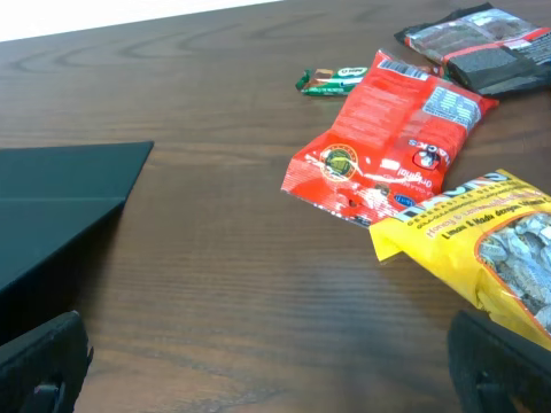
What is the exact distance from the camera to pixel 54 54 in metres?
0.564

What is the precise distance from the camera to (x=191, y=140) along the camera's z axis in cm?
36.3

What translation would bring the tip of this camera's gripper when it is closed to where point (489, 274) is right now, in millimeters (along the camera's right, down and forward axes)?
(111, 0, 95)

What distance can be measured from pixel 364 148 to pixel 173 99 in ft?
0.802

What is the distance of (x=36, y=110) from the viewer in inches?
18.00

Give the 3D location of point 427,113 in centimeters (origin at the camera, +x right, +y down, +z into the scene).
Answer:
(11.6, -7.1, 28.7)

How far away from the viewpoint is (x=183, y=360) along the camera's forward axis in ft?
0.735

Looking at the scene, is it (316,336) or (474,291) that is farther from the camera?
(316,336)

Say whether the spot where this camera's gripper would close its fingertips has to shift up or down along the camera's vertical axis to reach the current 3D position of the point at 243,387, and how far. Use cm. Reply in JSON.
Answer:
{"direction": "down", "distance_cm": 6.7}

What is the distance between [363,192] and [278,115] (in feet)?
0.461

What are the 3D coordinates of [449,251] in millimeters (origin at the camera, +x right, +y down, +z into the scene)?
(94, 25, 205)

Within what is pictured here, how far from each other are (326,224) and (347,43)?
0.265 metres

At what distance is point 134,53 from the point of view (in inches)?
20.32

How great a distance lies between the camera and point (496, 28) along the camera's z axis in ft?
1.231

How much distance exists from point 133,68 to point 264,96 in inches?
8.36

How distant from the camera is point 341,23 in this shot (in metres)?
0.467

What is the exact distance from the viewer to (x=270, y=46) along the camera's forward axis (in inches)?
18.15

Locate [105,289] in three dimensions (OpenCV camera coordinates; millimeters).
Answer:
(-124, 61, 267)

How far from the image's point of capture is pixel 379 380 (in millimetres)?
201

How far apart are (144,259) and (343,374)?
0.163 meters

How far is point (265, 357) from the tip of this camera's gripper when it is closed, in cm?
13.5

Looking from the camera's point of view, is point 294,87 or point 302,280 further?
point 294,87

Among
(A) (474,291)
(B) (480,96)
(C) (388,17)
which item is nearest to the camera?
(A) (474,291)

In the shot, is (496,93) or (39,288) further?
(496,93)

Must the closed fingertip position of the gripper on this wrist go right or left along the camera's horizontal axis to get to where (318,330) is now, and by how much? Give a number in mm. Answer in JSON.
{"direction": "right", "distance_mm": 29}

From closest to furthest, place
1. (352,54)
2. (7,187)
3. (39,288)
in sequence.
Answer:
(39,288), (7,187), (352,54)

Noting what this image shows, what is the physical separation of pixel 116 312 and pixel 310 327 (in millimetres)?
133
